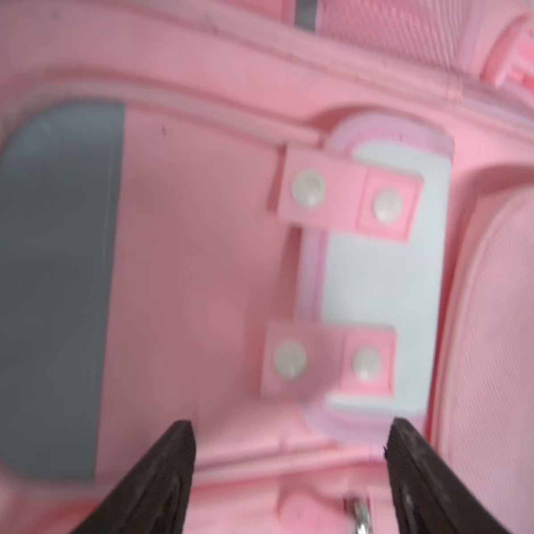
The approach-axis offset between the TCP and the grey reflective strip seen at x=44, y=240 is 1.8 cm.
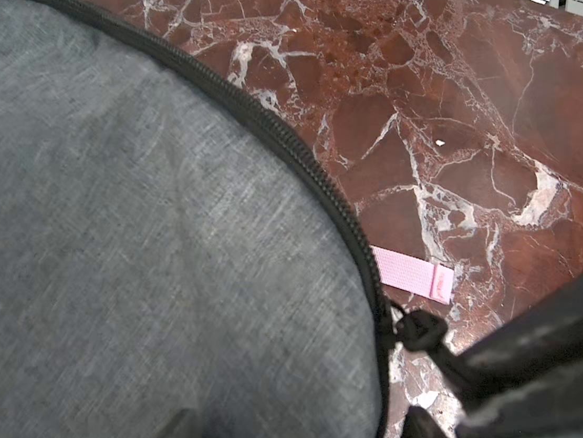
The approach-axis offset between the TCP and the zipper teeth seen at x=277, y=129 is 4.3 cm.
